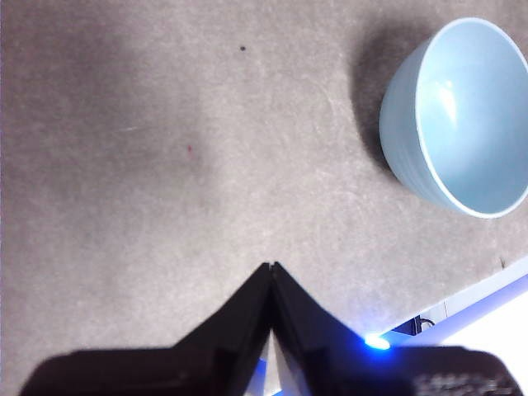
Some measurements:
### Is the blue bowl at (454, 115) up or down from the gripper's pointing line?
Up.

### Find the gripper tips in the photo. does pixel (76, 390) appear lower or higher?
Lower.

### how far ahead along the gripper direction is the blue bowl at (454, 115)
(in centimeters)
About 17.0cm.

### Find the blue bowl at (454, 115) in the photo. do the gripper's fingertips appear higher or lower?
Lower.

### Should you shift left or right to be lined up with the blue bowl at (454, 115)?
Right.

